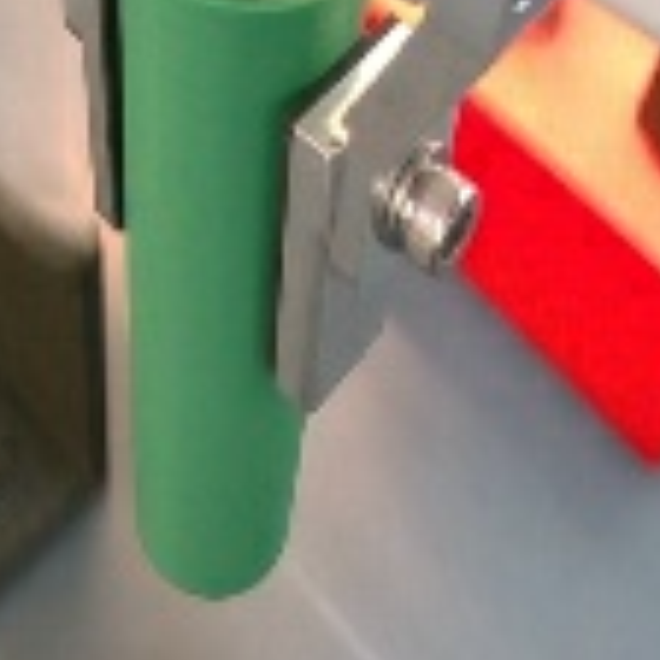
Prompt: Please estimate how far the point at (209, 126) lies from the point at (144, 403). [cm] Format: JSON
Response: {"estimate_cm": 5.1}

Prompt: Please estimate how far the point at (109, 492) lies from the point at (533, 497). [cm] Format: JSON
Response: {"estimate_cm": 12.6}

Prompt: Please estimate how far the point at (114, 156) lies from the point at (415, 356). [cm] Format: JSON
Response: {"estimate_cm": 17.3}

